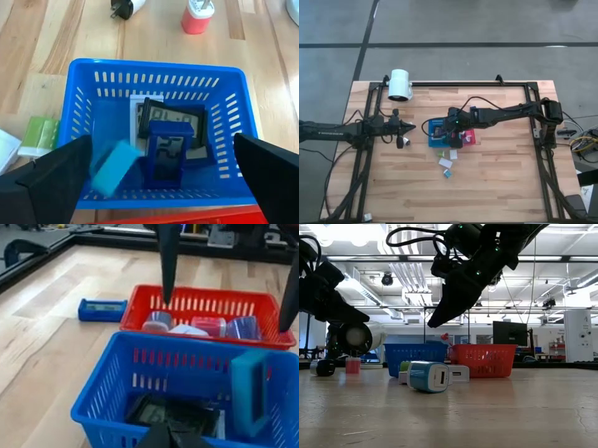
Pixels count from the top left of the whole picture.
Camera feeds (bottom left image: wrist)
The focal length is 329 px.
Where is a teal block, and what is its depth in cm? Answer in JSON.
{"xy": [250, 395], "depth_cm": 24.5}
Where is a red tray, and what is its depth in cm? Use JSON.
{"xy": [216, 299], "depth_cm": 36.6}
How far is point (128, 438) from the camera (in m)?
0.198
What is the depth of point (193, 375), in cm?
28.6
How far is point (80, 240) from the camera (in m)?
0.695
